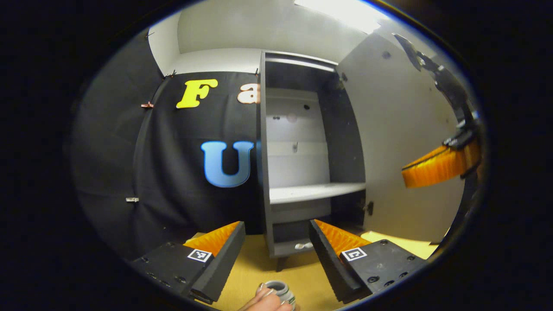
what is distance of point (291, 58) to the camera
470 mm
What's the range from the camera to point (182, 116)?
733 mm
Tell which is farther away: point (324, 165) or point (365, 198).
point (324, 165)
